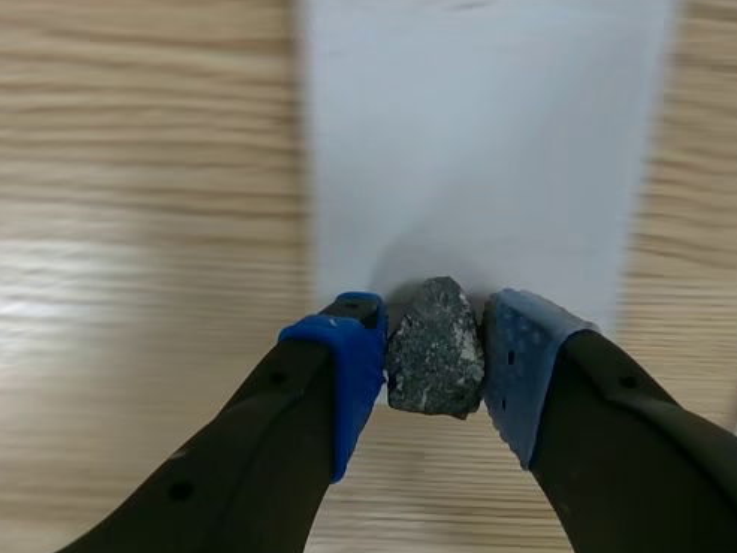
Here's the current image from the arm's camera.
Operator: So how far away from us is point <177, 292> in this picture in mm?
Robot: 133
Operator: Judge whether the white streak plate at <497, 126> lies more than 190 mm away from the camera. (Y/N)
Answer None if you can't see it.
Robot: N
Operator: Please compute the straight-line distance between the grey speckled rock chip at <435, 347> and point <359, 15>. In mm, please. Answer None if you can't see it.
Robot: 66
